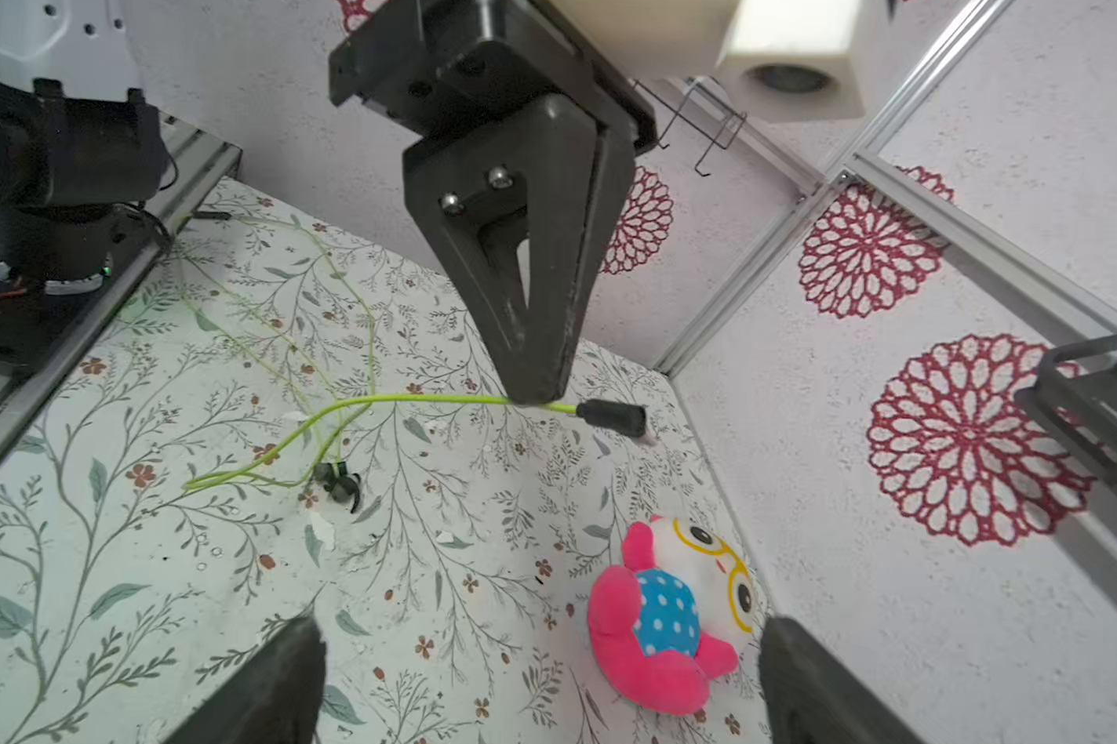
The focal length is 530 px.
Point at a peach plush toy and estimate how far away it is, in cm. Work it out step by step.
Position in the image: (673, 604)
Endpoints: (621, 693), (721, 539)
Span in the image = √((721 - 621)² + (693 - 539)²) = 184 px
Actual span ≈ 16.3 cm
Depth = focal length · actual span / span in the image = 530 · 16.3 / 184 = 47.0 cm
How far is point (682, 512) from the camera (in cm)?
66.6
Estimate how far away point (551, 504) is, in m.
0.55
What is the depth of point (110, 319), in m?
0.41
